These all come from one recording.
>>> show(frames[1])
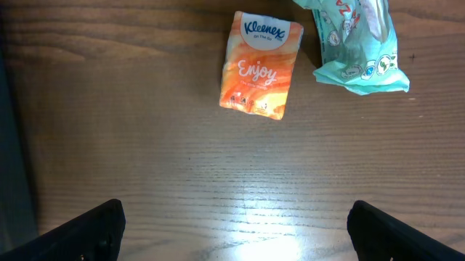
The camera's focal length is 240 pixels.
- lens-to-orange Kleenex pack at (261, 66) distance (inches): 6.9
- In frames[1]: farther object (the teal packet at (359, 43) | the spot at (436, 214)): spot at (436, 214)
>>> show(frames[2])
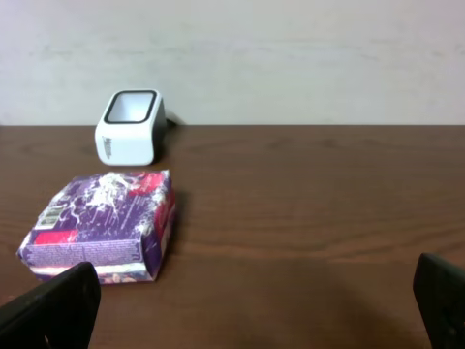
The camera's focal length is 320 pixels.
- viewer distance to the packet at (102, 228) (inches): 11.2
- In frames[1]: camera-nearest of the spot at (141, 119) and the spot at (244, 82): spot at (244, 82)
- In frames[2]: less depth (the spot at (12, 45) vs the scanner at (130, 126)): scanner at (130, 126)
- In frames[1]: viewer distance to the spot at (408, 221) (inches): 8.7
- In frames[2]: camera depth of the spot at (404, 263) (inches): 11.7
